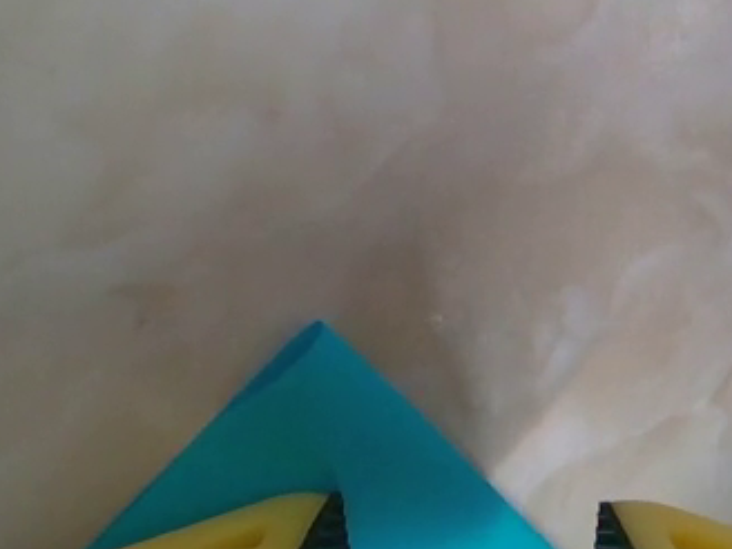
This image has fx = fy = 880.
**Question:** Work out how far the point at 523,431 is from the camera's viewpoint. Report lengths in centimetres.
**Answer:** 10.5

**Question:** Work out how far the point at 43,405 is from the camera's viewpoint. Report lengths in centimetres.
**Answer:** 8.2

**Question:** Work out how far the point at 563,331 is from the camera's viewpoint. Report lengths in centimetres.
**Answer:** 10.5

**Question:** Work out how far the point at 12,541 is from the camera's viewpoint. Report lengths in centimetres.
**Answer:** 8.4

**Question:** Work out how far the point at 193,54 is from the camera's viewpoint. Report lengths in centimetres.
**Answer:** 8.0

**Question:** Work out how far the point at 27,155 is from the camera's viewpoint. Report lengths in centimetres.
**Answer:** 7.6

